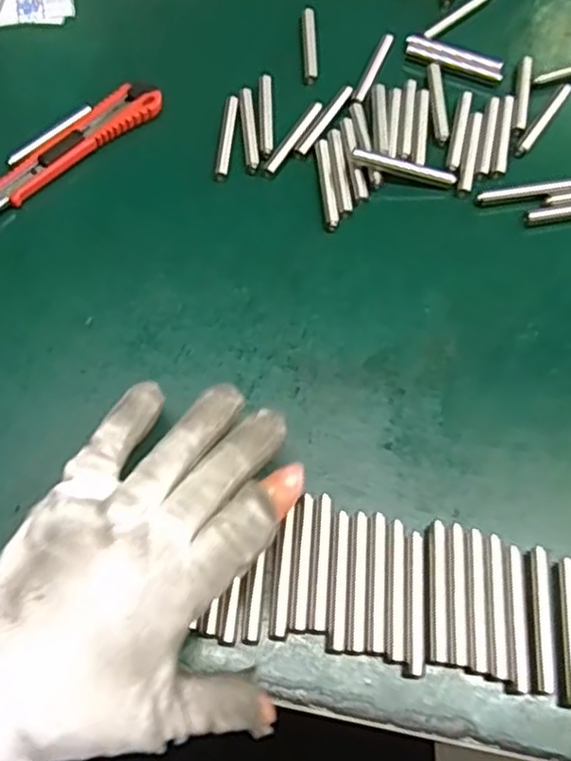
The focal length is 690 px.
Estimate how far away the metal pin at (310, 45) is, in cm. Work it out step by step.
Opposite edges: (307, 7), (311, 83)
True size ≈ 4.6 cm
Apparent size = √((311 − 307)² + (83 − 7)²) = 76 px
Depth = focal length × true size / apparent size = 690 × 4.6 / 76 = 41.8 cm
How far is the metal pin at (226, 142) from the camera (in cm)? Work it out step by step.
Opposite edges: (233, 95), (220, 179)
True size ≈ 4.8 cm
Apparent size = √((233 − 220)² + (179 − 95)²) = 85 px
Depth = focal length × true size / apparent size = 690 × 4.8 / 85 = 39.0 cm
